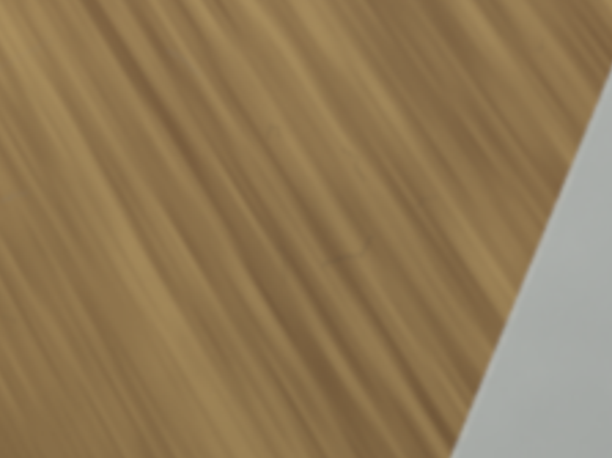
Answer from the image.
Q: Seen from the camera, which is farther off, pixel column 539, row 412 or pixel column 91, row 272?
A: Pixel column 91, row 272 is further away.
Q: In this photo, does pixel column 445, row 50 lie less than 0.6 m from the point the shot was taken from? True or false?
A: True
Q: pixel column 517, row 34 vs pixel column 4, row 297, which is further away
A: The more distant is pixel column 4, row 297.
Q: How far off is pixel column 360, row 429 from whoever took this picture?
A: Around 0.244 m.
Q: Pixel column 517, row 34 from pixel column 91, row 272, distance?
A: 0.104 m or so.
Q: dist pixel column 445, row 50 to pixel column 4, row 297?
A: Somewhere around 0.111 m.
